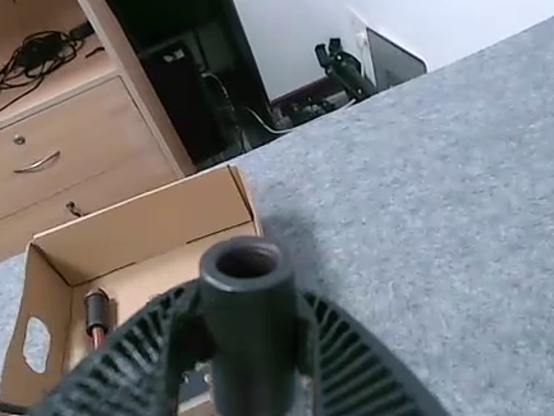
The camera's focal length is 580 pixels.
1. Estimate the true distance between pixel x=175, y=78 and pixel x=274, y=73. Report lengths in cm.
Approximately 30.0 cm.
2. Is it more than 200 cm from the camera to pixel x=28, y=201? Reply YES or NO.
NO
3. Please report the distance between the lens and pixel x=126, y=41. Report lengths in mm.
Estimated at 1480 mm.
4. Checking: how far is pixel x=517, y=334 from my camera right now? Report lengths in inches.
Somewhere near 14.3 in.
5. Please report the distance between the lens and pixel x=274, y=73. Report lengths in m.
It's about 1.738 m away.
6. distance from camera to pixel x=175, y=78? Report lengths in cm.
Roughly 162.6 cm.
